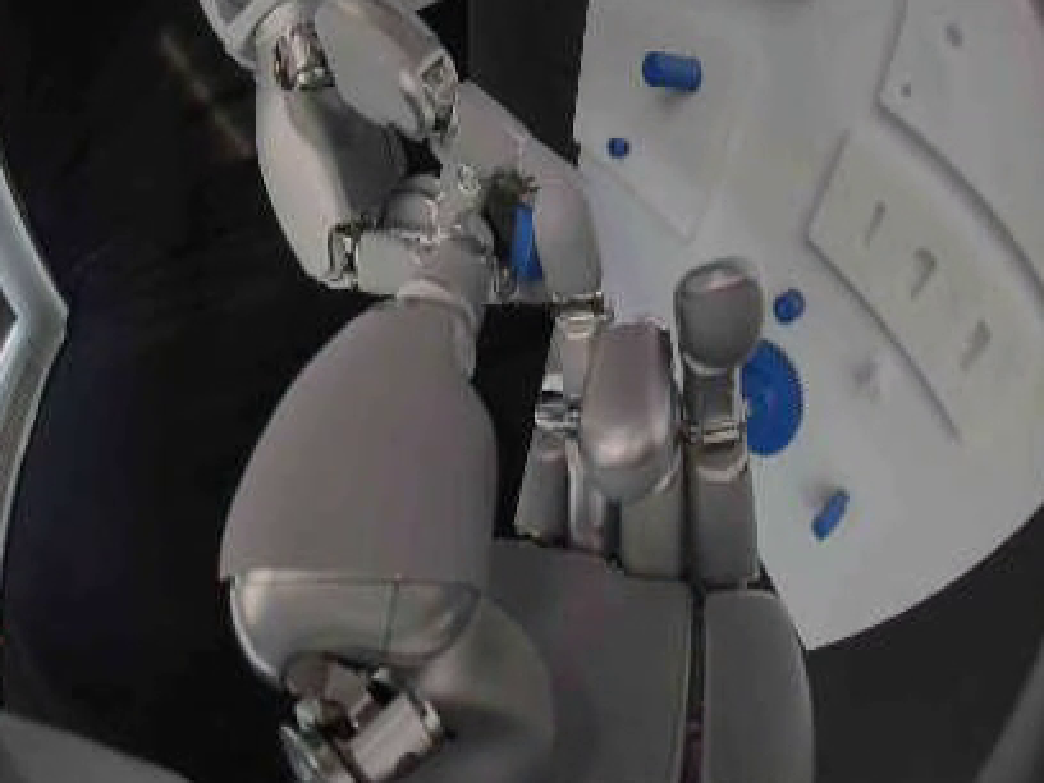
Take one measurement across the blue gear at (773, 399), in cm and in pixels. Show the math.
Real size ≈ 5.3 cm
Edge pixels: (768, 340), (778, 450)
Size in the image = √((778 - 768)² + (450 - 340)²) = 110 px
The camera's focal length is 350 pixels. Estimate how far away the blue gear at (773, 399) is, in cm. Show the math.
Depth = focal length × real size / size in the image = 350 × 5.3 / 110 = 16.9 cm
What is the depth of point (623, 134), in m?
0.24
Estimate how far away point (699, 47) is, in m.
0.15
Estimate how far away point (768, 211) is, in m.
0.15
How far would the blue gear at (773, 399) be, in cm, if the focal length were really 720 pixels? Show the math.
Depth = focal length × real size / size in the image = 720 × 5.3 / 110 = 34.7 cm
